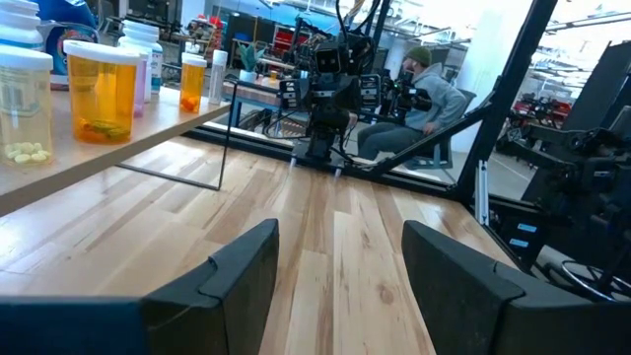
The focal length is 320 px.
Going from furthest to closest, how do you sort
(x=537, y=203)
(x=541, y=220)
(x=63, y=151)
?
1. (x=537, y=203)
2. (x=541, y=220)
3. (x=63, y=151)

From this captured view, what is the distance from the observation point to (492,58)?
3.867 meters

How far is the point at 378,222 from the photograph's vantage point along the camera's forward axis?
1.877 feet

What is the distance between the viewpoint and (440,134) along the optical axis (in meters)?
0.721

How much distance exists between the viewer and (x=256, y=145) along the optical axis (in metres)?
0.774

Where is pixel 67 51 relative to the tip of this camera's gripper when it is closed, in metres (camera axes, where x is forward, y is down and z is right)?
(0.096, -0.103, -0.173)

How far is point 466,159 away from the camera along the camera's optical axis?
763 millimetres

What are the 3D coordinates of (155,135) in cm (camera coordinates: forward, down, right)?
(28.5, -4.0, -14.6)

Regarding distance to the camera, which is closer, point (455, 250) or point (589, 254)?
point (455, 250)

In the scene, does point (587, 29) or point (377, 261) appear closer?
point (377, 261)

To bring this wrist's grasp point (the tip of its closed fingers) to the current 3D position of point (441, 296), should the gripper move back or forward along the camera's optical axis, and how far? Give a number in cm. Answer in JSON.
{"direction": "back", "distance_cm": 2.9}

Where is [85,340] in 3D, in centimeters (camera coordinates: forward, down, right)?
(3.5, 1.8, -2.6)

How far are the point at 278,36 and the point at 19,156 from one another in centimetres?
420.2

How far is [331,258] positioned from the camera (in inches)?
17.06

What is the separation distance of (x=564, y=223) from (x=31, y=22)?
1021 millimetres

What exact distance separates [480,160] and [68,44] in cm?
76.3

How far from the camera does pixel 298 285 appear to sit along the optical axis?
36.9cm

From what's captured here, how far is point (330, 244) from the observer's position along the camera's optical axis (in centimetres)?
46.8

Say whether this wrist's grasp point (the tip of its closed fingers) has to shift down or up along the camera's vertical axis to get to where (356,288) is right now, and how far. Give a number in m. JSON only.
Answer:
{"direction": "down", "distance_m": 0.112}

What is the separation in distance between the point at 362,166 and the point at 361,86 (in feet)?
0.725

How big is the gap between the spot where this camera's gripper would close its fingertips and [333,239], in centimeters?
37.9

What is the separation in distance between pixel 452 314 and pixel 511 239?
85.4 cm

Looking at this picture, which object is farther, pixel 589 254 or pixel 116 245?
pixel 589 254

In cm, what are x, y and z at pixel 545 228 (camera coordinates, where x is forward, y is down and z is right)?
(78.5, 11.9, 56.6)

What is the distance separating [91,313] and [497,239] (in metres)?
0.712

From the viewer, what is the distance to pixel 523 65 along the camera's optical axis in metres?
0.663

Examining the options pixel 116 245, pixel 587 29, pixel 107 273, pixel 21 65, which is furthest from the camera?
pixel 587 29
